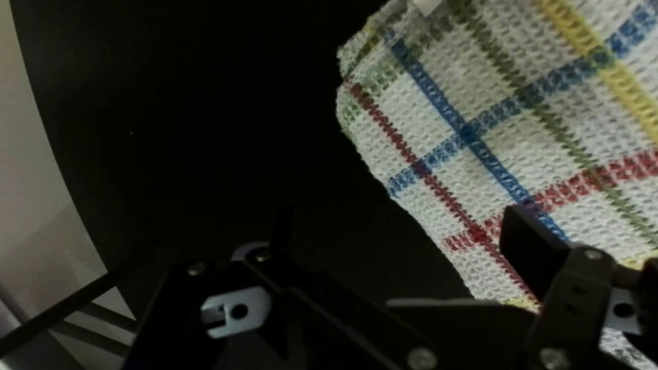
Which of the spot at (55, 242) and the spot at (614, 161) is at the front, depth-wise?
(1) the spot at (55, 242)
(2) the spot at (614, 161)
(2) the spot at (614, 161)
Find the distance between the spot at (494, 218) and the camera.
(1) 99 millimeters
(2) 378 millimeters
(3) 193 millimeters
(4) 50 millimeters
(3) 193 millimeters
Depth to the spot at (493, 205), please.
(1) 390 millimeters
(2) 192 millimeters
(2) 192 millimeters
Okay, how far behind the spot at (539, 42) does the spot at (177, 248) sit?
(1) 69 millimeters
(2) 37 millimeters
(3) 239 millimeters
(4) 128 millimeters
(3) 239 millimeters
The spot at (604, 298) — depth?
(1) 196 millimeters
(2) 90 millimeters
(2) 90 millimeters
